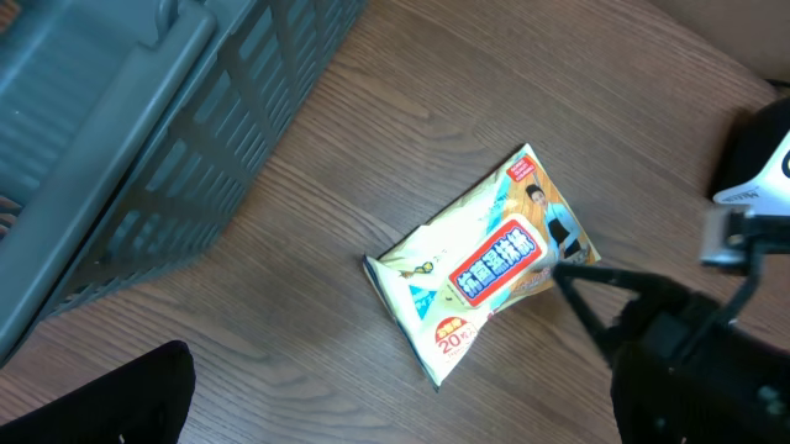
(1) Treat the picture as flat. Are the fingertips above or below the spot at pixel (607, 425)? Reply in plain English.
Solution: In the picture, the fingertips are above the spot at pixel (607, 425).
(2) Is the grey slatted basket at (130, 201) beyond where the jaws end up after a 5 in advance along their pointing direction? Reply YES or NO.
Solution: NO
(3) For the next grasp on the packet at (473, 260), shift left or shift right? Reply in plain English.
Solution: Right, no doubt.
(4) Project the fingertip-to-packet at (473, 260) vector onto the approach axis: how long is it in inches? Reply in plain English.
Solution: The packet at (473, 260) is 9.8 in ahead.
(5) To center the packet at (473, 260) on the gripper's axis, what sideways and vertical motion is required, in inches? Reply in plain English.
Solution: Shift 2.8 in to the right and 4.8 in down.
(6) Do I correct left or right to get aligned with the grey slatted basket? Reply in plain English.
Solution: Left.
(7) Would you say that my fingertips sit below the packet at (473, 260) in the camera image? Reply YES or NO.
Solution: YES.
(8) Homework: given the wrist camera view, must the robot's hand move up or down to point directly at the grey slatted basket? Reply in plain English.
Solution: The gripper should go up.
